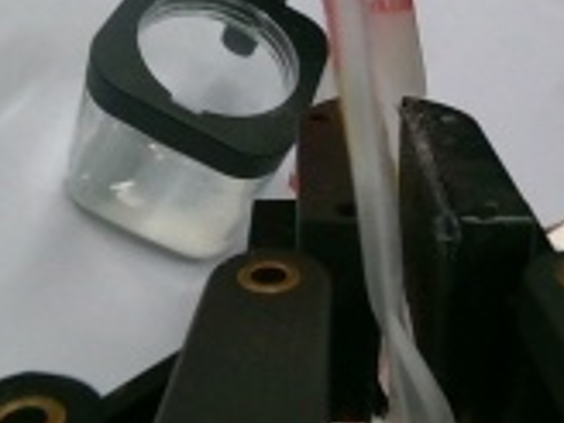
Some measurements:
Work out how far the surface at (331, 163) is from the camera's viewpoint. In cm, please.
9.7 cm.
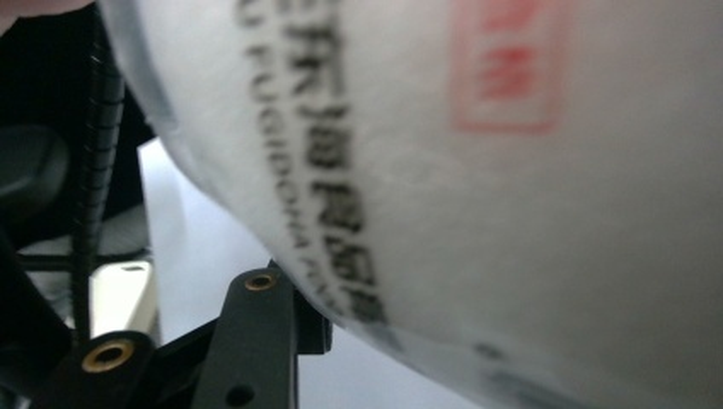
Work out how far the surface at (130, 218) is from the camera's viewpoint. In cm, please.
129.7 cm.
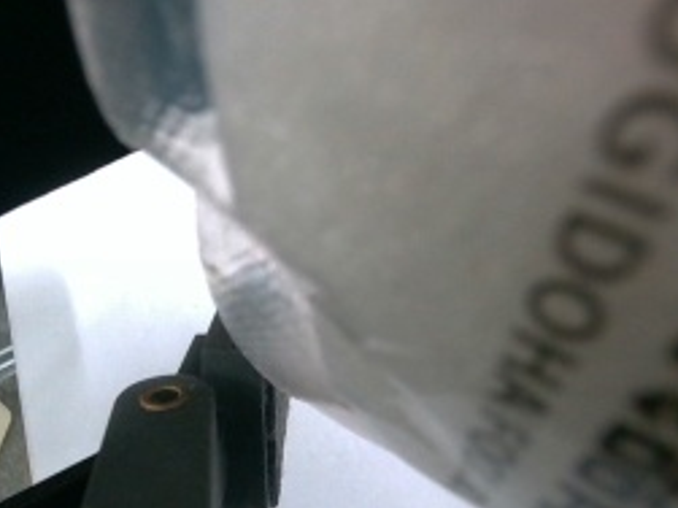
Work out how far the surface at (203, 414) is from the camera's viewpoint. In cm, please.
7.8 cm.
